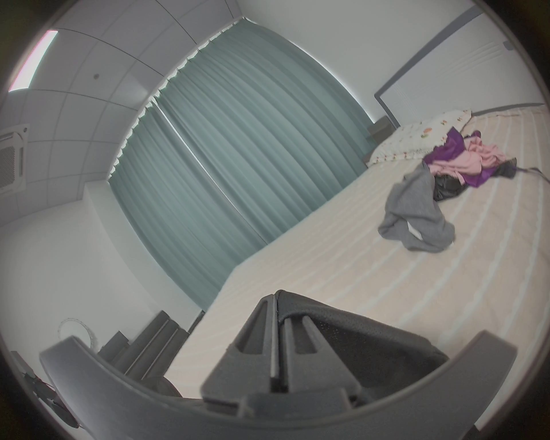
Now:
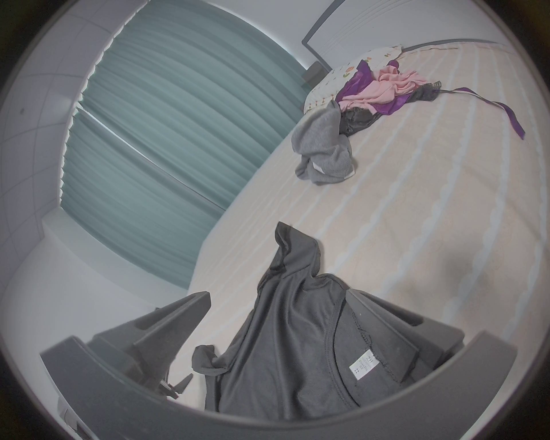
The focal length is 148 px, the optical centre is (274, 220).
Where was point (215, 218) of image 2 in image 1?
[256, 248]
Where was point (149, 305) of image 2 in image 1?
[156, 305]
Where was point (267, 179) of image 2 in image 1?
[331, 226]
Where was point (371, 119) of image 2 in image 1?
[459, 188]
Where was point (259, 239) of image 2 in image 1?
[326, 294]
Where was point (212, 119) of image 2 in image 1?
[277, 152]
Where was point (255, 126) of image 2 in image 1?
[317, 169]
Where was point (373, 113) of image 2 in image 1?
[462, 182]
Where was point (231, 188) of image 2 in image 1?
[279, 223]
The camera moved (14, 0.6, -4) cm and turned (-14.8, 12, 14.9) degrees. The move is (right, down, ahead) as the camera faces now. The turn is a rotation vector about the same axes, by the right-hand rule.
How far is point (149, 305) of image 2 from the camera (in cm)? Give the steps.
Match in image 1: (156, 305)
Lens distortion: too large to triangulate
Depth ≈ 154.3 cm
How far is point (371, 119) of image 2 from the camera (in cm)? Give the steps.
Match in image 1: (459, 188)
Lens distortion: too large to triangulate
Depth ≈ 31.7 cm
